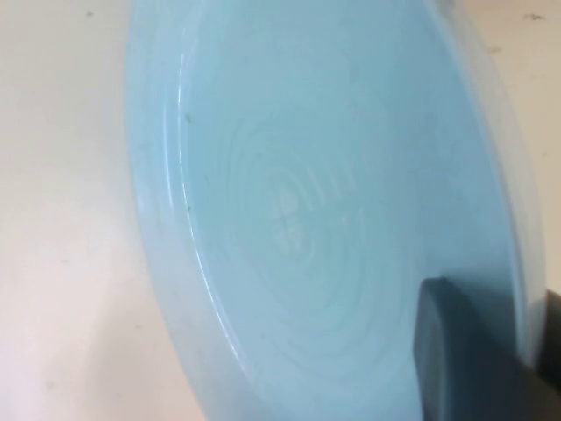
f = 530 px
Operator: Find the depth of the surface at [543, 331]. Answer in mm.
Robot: 99 mm.
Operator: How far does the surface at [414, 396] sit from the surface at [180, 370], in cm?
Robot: About 17.1 cm apart.
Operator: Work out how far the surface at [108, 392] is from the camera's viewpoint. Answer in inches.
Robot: Depth: 12.4 in.
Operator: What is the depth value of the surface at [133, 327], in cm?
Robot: Roughly 30.6 cm from the viewpoint.
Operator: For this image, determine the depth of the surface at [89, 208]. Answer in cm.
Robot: The depth is 32.9 cm.
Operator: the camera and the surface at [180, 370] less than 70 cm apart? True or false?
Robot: True
